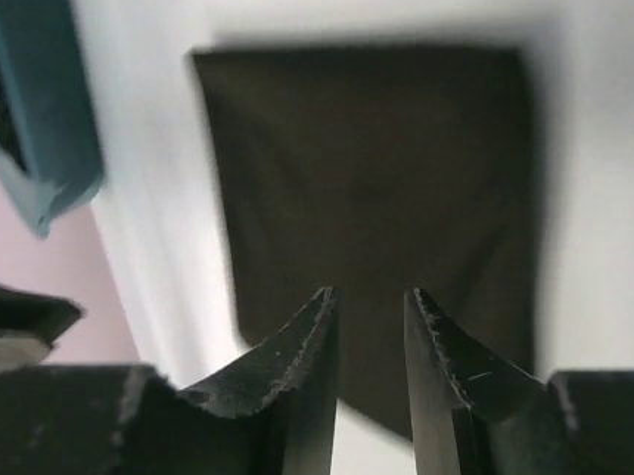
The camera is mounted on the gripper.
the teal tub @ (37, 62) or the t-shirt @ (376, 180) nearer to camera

The t-shirt

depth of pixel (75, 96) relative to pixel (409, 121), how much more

36 cm

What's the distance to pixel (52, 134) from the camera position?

60 cm

